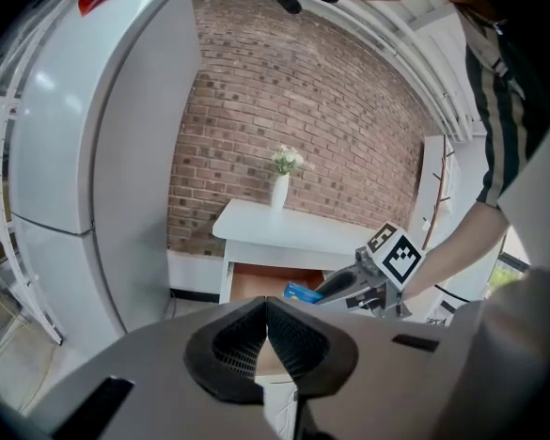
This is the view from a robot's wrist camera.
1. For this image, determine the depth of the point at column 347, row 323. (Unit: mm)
59 millimeters
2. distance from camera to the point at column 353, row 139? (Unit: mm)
914 millimeters
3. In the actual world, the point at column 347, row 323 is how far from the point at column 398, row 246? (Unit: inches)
6.7 inches
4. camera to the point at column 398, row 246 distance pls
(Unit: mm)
162 millimeters
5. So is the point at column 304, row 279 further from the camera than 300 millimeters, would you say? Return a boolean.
true
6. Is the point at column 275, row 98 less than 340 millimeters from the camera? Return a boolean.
false
